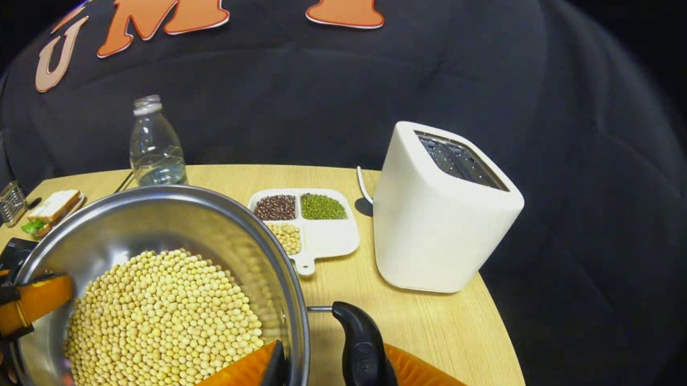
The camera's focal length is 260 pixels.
depth from camera for point [409, 308]
It's about 271 millimetres away.
What's the distance to point [316, 272] from the camera position?
Point [316, 272] sits about 306 millimetres away.
Not the pixel distance, the real one: how far is point [286, 93] from point [275, 197]?
roughly 283 millimetres
